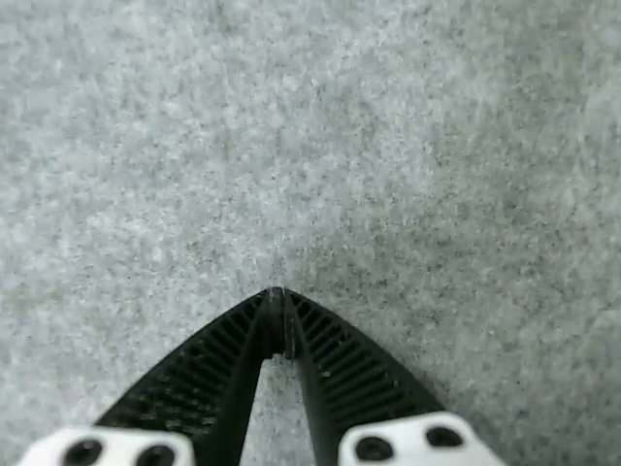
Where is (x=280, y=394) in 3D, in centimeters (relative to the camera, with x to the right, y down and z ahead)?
(-0.6, 5.0, 13.3)

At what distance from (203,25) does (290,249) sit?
7.4 cm

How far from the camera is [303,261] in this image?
0.430 ft

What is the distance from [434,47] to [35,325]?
0.486 feet

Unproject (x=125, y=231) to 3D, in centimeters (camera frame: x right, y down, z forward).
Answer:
(-5.4, 0.1, 13.7)

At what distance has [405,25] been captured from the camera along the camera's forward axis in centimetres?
13.0

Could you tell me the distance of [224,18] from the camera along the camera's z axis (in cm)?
13.5

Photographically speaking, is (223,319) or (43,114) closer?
(223,319)

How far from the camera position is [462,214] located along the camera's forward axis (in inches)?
4.99

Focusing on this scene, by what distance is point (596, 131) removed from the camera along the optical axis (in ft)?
0.405

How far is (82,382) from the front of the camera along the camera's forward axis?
0.450ft

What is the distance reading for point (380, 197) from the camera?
0.129 metres

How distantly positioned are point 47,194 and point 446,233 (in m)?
0.124

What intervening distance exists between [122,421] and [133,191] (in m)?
0.076

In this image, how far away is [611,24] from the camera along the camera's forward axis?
0.124 m

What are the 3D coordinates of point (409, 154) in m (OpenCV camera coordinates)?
(0.032, -0.021, 0.128)

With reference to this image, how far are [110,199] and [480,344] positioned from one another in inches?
4.67

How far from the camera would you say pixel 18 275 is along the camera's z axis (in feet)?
0.461

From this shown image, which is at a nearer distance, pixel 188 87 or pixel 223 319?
pixel 223 319

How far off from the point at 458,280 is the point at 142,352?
0.097m
